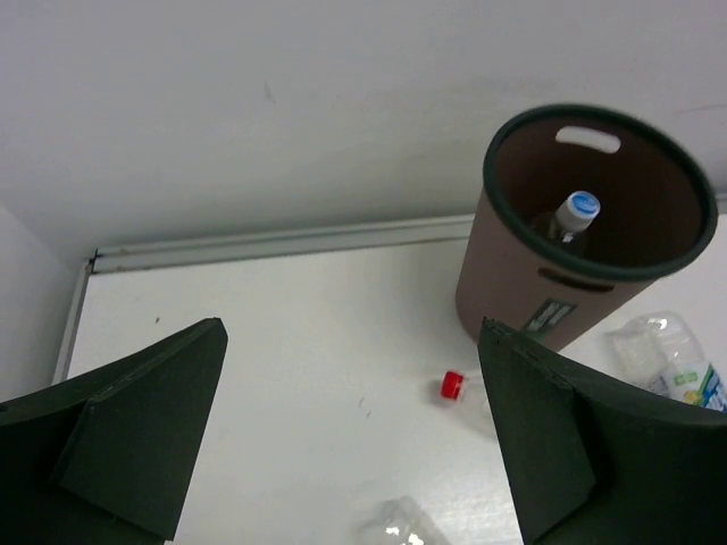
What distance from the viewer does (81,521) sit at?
0.077 metres

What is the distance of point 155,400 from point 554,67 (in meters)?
0.555

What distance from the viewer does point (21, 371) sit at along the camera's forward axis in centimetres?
57.8

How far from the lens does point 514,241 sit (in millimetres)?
374

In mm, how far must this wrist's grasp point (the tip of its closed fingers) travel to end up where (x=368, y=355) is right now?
414

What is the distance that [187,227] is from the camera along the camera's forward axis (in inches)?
26.05

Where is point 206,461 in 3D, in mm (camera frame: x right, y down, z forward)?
(-178, 207, 486)

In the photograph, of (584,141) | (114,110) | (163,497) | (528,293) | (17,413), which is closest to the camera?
(17,413)

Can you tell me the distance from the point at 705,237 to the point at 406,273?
13.57 inches

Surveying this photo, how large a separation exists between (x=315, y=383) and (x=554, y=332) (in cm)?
27.7

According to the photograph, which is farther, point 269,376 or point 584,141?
point 269,376

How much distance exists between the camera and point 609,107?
0.568 m

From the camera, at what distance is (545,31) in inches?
18.55

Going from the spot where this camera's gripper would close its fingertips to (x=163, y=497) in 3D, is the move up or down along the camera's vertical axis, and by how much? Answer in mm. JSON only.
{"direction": "down", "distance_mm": 36}

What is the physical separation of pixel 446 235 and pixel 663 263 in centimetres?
34.5

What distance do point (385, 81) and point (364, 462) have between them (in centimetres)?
42.6

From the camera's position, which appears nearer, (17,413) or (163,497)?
(17,413)

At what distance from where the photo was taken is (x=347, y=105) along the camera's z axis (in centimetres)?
52.0

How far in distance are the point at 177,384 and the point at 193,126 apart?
18.87 inches

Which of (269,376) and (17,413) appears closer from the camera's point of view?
(17,413)

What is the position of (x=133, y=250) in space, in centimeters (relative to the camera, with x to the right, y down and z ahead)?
(-34.6, -3.3, 65.2)

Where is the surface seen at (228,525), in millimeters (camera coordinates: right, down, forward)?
(-143, 260, 454)

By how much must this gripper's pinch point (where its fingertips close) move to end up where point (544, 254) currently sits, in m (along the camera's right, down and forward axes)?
(0.148, -0.033, 0.205)

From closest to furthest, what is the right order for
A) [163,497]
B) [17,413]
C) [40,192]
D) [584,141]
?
1. [17,413]
2. [163,497]
3. [584,141]
4. [40,192]

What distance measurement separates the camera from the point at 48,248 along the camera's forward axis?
2.170ft

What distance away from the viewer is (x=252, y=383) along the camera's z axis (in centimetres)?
53.3

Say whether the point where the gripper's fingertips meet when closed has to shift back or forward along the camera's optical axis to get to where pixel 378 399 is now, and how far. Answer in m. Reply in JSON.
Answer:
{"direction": "forward", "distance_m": 0.377}
